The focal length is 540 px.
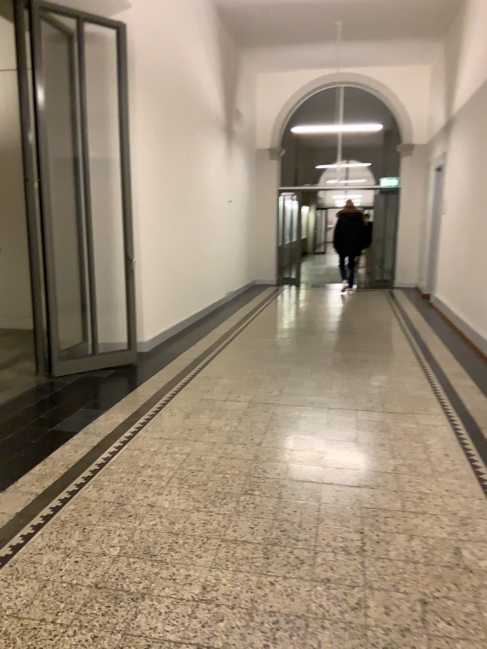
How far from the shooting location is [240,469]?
3.03 meters

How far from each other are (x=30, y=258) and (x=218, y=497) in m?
2.91

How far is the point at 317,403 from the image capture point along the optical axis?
4.11 m

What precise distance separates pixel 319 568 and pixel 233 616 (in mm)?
438

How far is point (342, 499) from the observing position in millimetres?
2689

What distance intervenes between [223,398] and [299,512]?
1.74m

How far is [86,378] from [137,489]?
216 cm

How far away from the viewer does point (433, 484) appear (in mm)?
2848

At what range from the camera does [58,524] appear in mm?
2455

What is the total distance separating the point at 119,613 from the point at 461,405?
9.91 feet

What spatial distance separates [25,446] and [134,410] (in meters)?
0.84

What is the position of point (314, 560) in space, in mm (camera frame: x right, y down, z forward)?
(295, 993, 2207)

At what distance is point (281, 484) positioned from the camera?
2.85 m

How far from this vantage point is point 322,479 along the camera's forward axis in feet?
9.52

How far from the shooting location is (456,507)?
2617 mm

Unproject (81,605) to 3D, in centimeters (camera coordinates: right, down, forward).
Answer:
(-58, 104, 194)

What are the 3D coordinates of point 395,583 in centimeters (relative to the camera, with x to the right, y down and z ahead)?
(59, 102, 207)

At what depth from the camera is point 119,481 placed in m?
2.87
